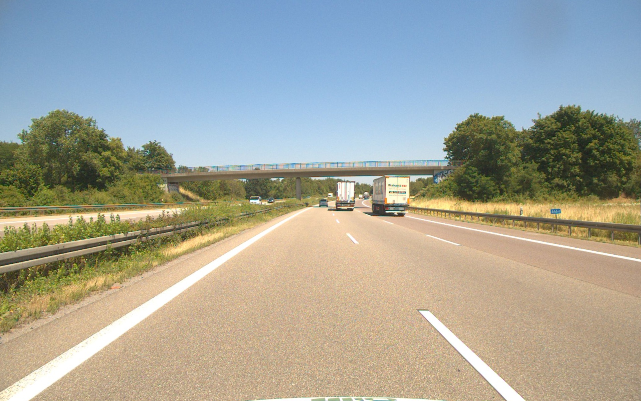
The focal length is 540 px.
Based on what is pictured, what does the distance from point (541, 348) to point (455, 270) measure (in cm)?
643

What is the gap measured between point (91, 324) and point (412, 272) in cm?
693

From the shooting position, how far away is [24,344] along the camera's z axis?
5572 millimetres

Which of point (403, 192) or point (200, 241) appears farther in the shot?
point (403, 192)

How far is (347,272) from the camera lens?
11.5 metres

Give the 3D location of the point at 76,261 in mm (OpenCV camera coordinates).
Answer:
(-5072, 1249, 10990)

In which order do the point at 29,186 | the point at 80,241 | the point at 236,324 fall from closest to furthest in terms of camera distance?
the point at 236,324
the point at 80,241
the point at 29,186

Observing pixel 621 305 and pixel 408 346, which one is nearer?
pixel 408 346

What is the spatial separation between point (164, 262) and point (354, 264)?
4.56 meters

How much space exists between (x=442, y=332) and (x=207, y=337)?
2.71 meters

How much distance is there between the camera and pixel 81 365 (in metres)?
4.94

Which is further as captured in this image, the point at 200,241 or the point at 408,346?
the point at 200,241

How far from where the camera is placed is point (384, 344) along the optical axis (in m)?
5.82

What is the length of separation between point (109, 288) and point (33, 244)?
145 centimetres

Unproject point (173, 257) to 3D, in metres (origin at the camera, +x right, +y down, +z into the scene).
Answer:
(-3.94, 1.49, 13.94)

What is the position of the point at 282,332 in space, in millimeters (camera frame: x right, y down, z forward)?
(-501, 1484, 6210)

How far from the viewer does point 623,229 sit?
2213 cm

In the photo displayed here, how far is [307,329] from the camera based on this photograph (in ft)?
20.8

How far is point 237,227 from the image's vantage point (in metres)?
26.4

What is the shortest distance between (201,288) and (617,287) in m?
7.50

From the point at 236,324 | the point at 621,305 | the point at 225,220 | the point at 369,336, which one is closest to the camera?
the point at 369,336

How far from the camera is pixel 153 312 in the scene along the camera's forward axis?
7282 millimetres

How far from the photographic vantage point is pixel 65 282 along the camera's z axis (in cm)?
930
